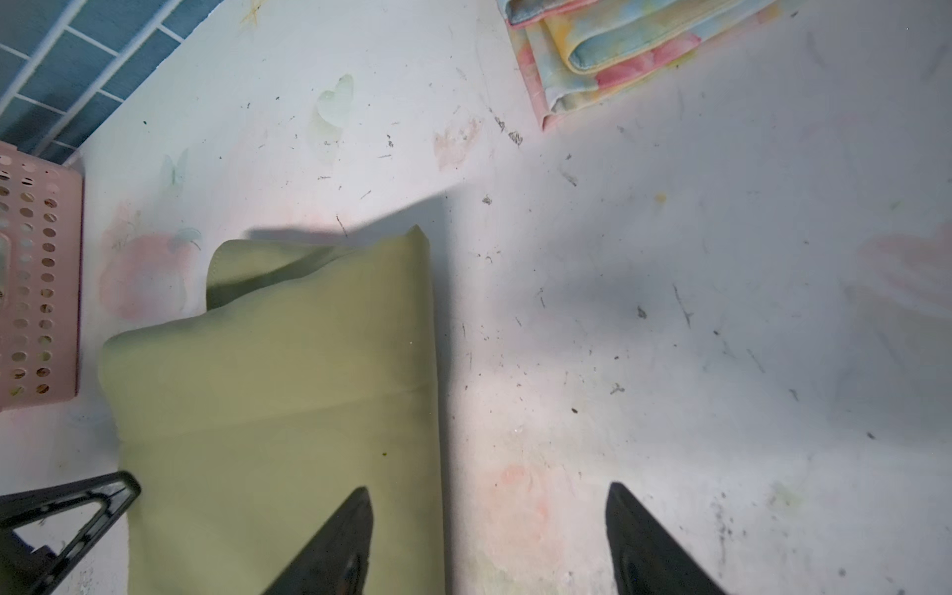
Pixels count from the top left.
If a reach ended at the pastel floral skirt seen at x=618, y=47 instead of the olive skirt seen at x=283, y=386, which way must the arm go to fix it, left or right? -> left
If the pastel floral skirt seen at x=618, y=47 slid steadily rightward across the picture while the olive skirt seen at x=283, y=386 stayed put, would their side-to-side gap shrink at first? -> no
